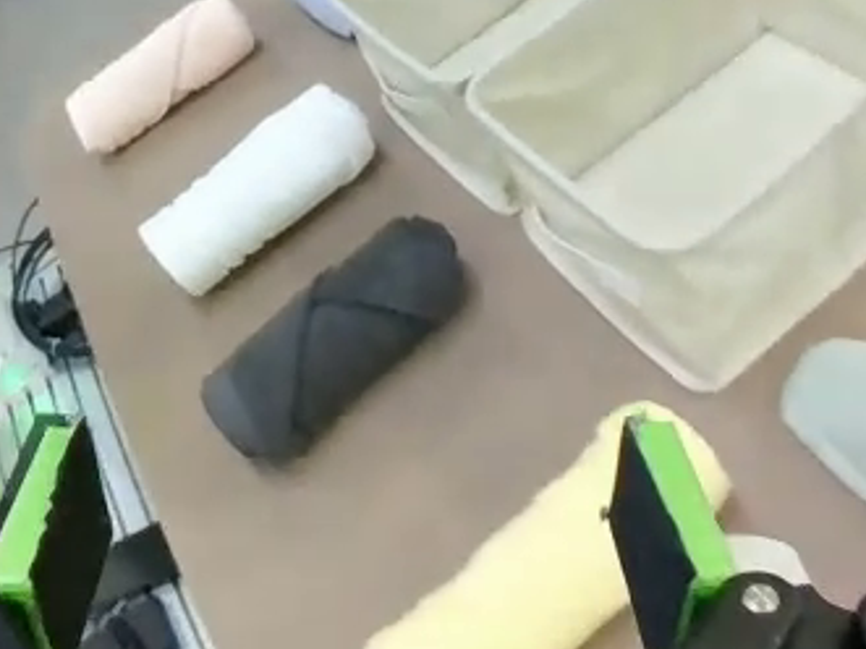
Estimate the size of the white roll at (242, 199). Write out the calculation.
Real size ≈ 21.2 cm
Endpoints: (159, 264), (360, 109)
Size in pixels = √((360 - 159)² + (264 - 109)²) = 254 px
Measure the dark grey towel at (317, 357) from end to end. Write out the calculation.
Real size ≈ 20.9 cm
Endpoints: (228, 439), (450, 236)
Size in pixels = √((450 - 228)² + (439 - 236)²) = 301 px
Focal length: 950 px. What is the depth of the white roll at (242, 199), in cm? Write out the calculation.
Distance = focal length × real size / size in pixels = 950 × 21.2 / 254 = 79.3 cm
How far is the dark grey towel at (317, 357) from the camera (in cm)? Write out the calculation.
Distance = focal length × real size / size in pixels = 950 × 20.9 / 301 = 66.0 cm
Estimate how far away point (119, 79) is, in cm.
100.4
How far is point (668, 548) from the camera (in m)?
0.108
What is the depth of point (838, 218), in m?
0.518
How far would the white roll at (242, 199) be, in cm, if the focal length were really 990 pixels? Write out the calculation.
Distance = focal length × real size / size in pixels = 990 × 21.2 / 254 = 82.6 cm
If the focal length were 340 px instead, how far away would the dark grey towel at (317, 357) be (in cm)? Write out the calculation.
Distance = focal length × real size / size in pixels = 340 × 20.9 / 301 = 23.6 cm
